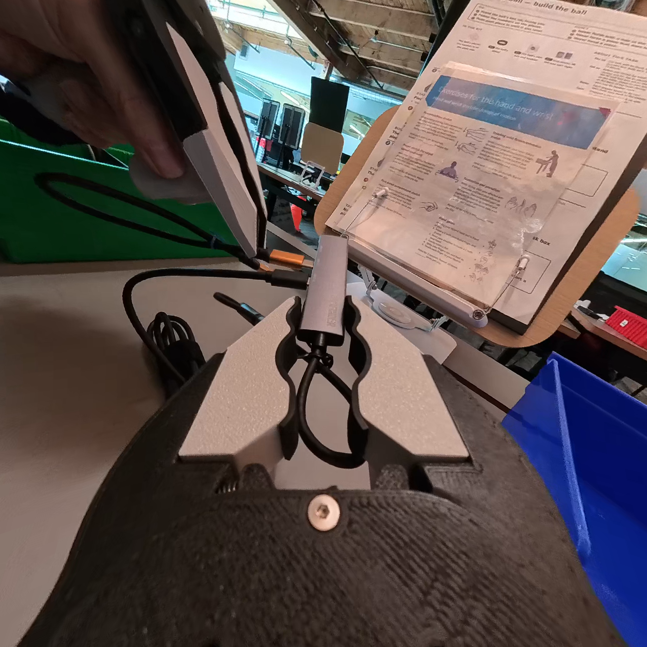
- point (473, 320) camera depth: 0.311 m
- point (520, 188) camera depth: 0.332 m
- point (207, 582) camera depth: 0.042 m
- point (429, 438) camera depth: 0.067 m
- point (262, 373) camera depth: 0.085 m
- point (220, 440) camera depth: 0.066 m
